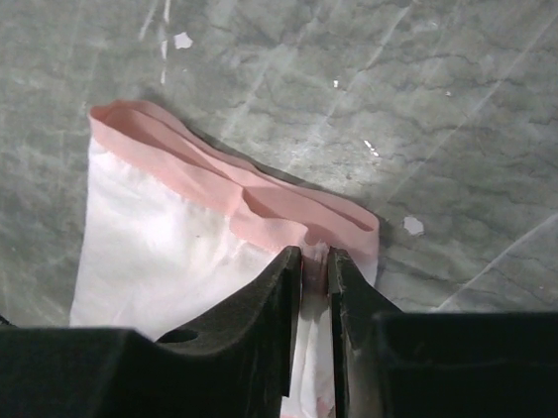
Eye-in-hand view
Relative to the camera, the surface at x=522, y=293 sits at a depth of 0.131 m.
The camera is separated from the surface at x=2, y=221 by 0.305 m.
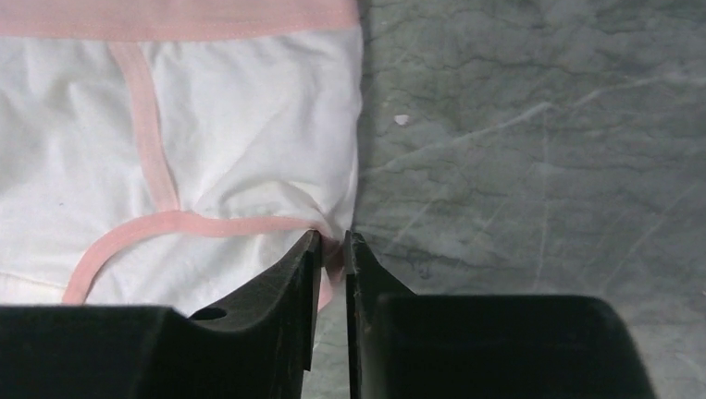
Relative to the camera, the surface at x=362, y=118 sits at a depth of 0.135 m.
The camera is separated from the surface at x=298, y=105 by 0.132 m.
